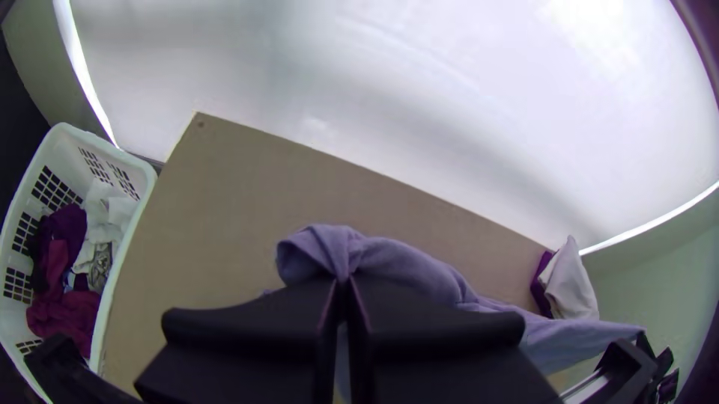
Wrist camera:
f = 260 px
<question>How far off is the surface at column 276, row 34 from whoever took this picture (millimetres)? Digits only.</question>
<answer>293</answer>
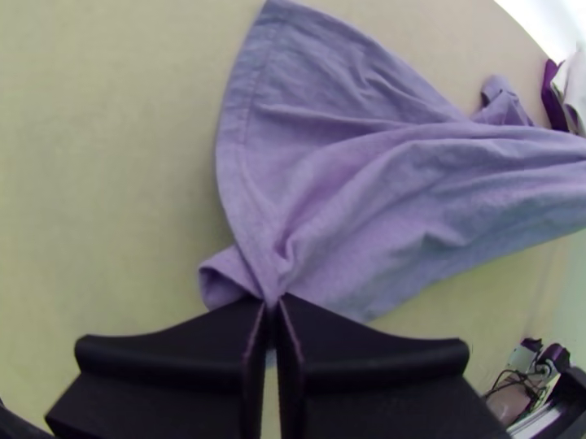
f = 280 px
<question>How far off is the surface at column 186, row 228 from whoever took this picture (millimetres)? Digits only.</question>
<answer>193</answer>
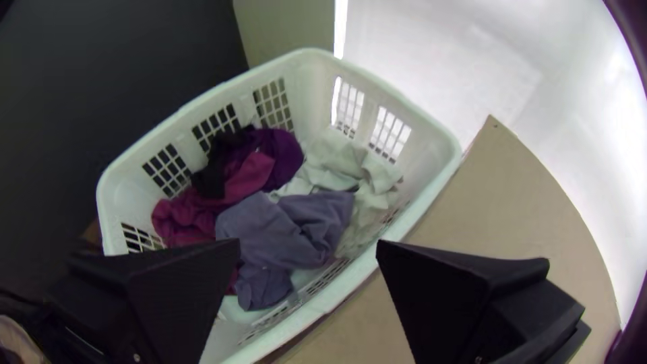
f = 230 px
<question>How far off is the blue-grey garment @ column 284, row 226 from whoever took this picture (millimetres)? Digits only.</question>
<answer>347</answer>
